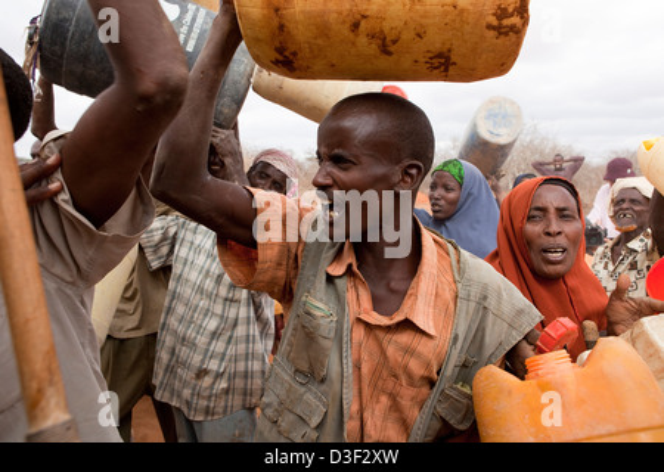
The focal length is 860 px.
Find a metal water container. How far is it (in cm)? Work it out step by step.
Pixel: (492, 134)
Edges: (477, 167), (509, 99)
Apparent size = √((509 − 477)² + (167 − 99)²) = 75 px
Actual size ≈ 38.0 cm
Depth = focal length × actual size ÷ apparent size = 860 × 38.0 ÷ 75 = 435.7 cm
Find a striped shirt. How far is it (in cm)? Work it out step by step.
Pixel: (375, 337)
Edges: (251, 189), (431, 387)
Apparent size = √((431 − 251)² + (387 − 189)²) = 268 px
Actual size ≈ 48.6 cm
Depth = focal length × actual size ÷ apparent size = 860 × 48.6 ÷ 268 = 156.0 cm
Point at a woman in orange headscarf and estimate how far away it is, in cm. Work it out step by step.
Pixel: (549, 254)
Edges: (523, 182), (585, 348)
Apparent size = √((585 − 523)² + (348 − 182)²) = 177 px
Actual size ≈ 44.2 cm
Depth = focal length × actual size ÷ apparent size = 860 × 44.2 ÷ 177 = 214.8 cm
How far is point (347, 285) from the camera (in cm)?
162.4
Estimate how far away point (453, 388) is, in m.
1.540
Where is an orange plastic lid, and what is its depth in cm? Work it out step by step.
Pixel: (557, 335)
Edges: (537, 350), (576, 323)
Apparent size = √((576 − 537)² + (350 − 323)²) = 47 px
Actual size ≈ 8.1 cm
Depth = focal length × actual size ÷ apparent size = 860 × 8.1 ÷ 47 = 148.2 cm
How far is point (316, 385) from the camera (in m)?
1.567
